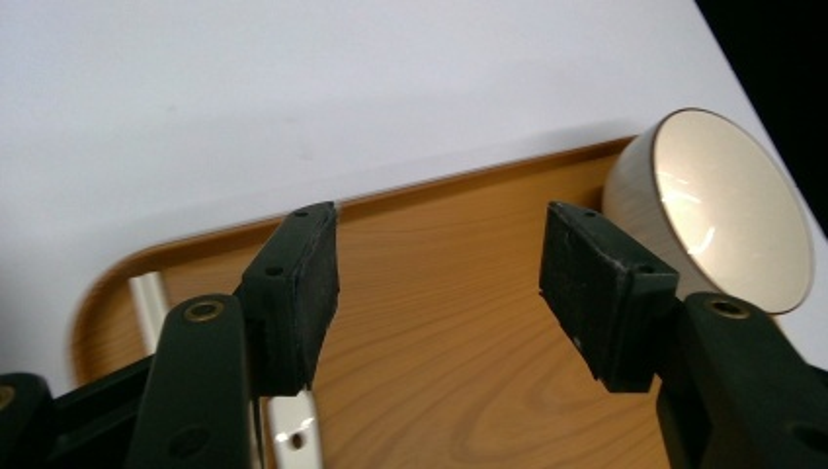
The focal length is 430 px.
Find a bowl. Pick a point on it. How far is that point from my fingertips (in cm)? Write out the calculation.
Where the fingertips would meet: pixel (450, 262), depth ≈ 11.4 cm
Bowl: pixel (702, 200), depth ≈ 26.3 cm
Ahead = object depth - fingertip depth = 26.3 - 11.4 = 14.9 cm
Right of the fingertips ≈ 17.1 cm
Down from the fingertips ≈ -2.9 cm
Straight-line distance = sqrt(ahead^2 + right^2 + down^2) = sqrt(14.9^2 + 17.1^2 + (-2.9)^2) = 22.9 cm
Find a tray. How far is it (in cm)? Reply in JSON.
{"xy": [455, 385], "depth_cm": 20.1}
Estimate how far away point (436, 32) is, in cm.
26.6
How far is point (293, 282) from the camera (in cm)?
7.5
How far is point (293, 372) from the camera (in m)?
0.08
